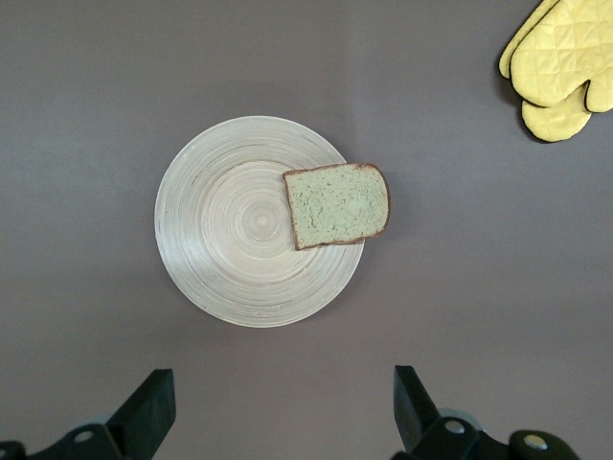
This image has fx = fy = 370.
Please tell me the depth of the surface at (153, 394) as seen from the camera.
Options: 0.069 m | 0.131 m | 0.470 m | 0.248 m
0.131 m
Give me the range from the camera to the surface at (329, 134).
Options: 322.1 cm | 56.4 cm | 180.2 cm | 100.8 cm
56.4 cm
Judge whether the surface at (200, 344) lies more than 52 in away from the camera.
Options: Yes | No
No
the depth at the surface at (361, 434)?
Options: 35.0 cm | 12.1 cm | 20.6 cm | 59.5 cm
59.5 cm
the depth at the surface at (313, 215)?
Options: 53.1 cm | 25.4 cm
53.1 cm
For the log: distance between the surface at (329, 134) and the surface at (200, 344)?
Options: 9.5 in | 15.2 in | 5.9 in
15.2 in
